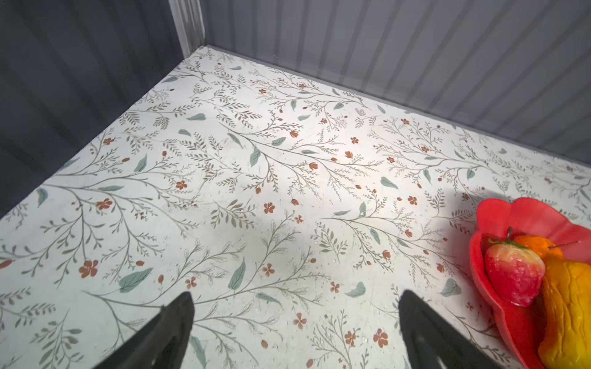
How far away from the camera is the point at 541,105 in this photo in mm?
441

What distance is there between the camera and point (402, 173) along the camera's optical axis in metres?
0.37

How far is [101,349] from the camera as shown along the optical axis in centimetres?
19.4

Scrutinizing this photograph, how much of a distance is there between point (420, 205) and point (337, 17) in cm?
38.1

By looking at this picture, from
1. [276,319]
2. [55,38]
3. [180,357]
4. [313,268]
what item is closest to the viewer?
[180,357]

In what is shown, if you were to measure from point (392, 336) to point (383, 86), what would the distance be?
47.7cm

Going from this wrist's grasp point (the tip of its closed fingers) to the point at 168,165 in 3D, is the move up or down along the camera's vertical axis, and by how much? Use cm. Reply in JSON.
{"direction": "up", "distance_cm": 7.7}

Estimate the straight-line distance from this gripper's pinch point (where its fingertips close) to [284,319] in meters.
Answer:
0.16

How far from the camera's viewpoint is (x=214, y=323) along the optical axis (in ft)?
0.71

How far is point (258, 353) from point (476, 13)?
590mm

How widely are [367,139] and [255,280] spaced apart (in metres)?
0.31

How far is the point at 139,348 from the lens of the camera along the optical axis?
0.213 feet

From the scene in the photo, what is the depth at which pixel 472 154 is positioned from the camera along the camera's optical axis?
0.43m

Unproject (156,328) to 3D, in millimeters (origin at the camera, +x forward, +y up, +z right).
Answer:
(73, -47, -49)

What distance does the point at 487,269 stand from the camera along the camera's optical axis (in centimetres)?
28.0

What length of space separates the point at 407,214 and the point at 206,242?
296mm

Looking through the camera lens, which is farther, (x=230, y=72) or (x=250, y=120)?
(x=230, y=72)

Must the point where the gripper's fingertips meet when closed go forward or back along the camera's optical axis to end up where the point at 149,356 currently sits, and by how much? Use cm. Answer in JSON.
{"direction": "back", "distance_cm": 2.6}

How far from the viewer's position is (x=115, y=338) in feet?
0.66

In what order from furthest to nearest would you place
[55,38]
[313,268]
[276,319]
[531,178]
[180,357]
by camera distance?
[531,178]
[55,38]
[313,268]
[276,319]
[180,357]

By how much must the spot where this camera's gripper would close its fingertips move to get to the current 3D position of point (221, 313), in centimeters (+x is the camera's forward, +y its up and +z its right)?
(12.9, -7.9, -7.9)

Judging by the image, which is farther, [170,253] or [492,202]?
[492,202]

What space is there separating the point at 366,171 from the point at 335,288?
0.633 ft

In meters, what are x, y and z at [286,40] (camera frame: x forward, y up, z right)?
(0.484, 0.315, -0.021)

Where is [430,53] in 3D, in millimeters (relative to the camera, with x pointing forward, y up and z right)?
(427, 254, 277)

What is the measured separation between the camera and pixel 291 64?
0.52 metres

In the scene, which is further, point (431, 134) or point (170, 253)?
point (431, 134)
